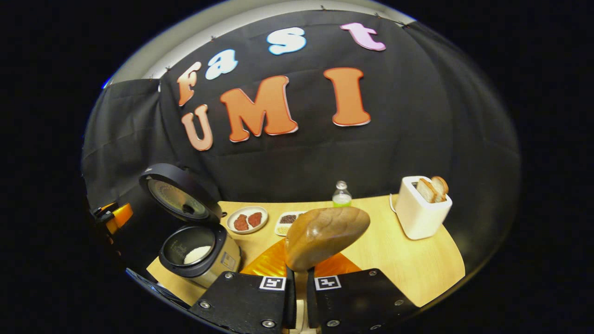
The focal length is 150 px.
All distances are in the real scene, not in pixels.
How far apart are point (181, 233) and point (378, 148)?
809 mm

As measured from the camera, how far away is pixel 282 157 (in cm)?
66.0

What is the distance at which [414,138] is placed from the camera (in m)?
0.487

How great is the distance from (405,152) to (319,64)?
22.03 inches

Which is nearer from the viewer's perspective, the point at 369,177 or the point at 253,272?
the point at 253,272

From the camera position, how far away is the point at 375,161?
0.577 m

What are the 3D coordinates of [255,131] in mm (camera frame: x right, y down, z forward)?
(-192, -201, 630)

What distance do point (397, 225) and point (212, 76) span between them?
1.095 m

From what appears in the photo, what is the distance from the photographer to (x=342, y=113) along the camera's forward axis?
1.740 feet

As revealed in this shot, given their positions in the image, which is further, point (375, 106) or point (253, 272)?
point (375, 106)

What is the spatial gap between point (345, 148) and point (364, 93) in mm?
279

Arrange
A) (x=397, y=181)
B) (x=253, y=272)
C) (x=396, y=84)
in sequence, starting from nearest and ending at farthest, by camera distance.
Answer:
(x=253, y=272), (x=396, y=84), (x=397, y=181)

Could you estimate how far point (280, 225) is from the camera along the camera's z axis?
532mm

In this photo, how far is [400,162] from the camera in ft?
1.796

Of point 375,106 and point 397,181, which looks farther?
point 397,181

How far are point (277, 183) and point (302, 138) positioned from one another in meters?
0.282

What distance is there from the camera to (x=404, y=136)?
49.9 cm

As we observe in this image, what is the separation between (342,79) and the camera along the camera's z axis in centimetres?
46.5

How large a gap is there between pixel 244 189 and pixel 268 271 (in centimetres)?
75.9

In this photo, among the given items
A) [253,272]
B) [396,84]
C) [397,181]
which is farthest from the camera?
[397,181]

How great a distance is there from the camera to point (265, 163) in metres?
0.691

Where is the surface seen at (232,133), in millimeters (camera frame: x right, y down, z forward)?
(-322, -205, 654)

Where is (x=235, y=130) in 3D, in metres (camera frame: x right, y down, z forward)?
(-0.301, -0.219, 0.644)
